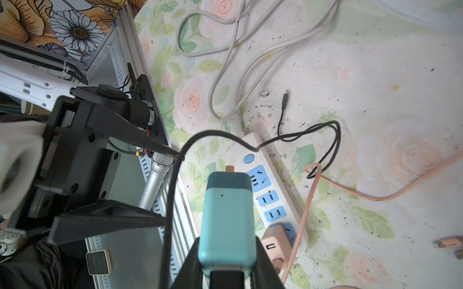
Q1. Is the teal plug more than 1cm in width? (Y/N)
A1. Y

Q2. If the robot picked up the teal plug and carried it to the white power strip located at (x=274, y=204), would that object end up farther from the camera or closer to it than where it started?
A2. farther

